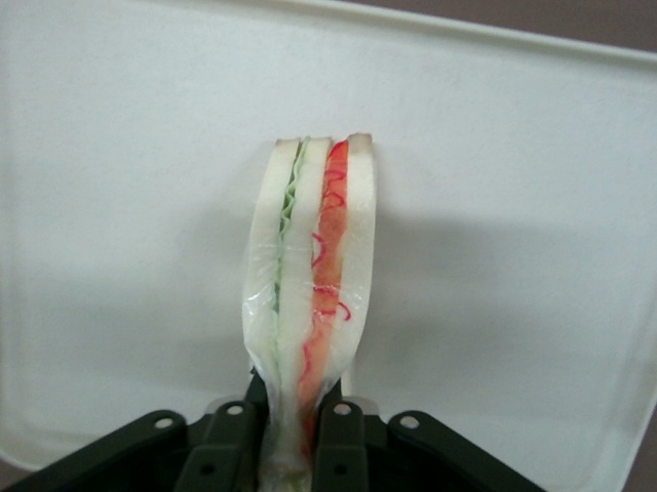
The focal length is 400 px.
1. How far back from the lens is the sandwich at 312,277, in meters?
Depth: 0.136 m.
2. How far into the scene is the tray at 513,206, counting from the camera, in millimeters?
Estimated at 204 mm.
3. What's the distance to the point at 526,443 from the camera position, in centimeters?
Its depth is about 23.9 cm.
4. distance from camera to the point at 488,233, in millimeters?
That's 207 mm.
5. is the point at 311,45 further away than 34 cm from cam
no
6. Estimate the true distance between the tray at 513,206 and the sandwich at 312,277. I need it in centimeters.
It comes to 12.5 cm.
